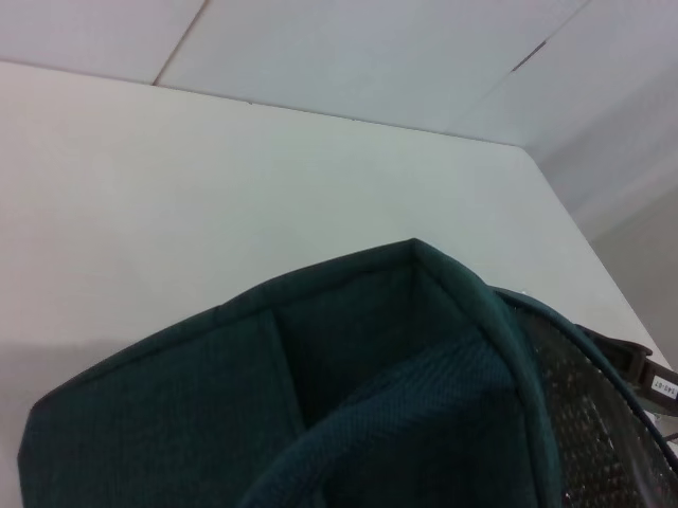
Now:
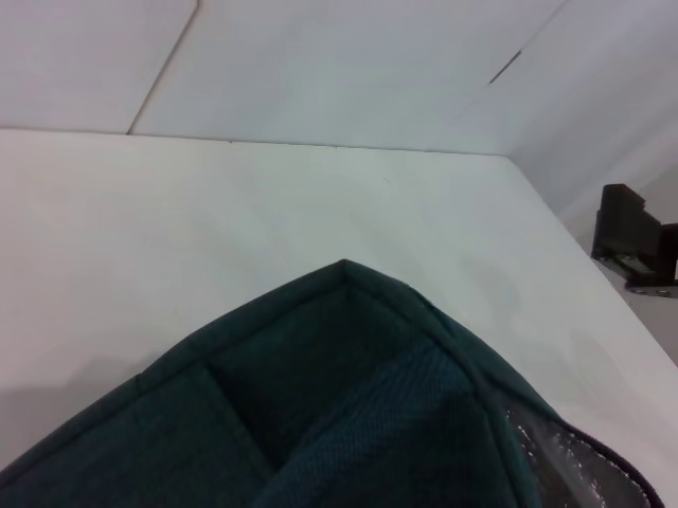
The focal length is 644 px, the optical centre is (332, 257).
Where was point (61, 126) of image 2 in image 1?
[91, 69]
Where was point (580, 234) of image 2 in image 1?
[593, 239]
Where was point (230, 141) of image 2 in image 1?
[252, 102]
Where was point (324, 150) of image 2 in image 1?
[343, 122]
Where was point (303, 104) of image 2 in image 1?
[326, 72]
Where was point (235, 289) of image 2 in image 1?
[244, 242]
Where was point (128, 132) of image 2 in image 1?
[154, 83]
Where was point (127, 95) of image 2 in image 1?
[157, 45]
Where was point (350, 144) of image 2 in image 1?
[368, 119]
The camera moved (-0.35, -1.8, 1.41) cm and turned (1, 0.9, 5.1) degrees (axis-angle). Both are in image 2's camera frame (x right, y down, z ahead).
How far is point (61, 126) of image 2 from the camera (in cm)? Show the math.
Same point in image 1: (91, 69)
Lens distortion: small
Corrected for the turn = (91, 69) rotated by (-1, -0.9, -5.1) degrees = (65, 103)
Shift in y = 103 - 126 = -23 px
Pixels from centre = 103 - 257 = -154 px
Depth = (focal length * move down - pixels from centre * move ahead) / shift = (644 * (-1.8) - (-154) * 1.41) / (-23) = (-1159.2 - (-217.14)) / (-23) = -942.06 / (-23) = 41.0 cm
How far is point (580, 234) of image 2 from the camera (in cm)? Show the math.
Same point in image 1: (593, 239)
Lens distortion: small
Corrected for the turn = (593, 239) rotated by (-1, -0.9, -5.1) degrees = (579, 228)
Shift in y = 228 - 234 = -6 px, too small to triangulate
Depth by eye ≈ 157.9 cm
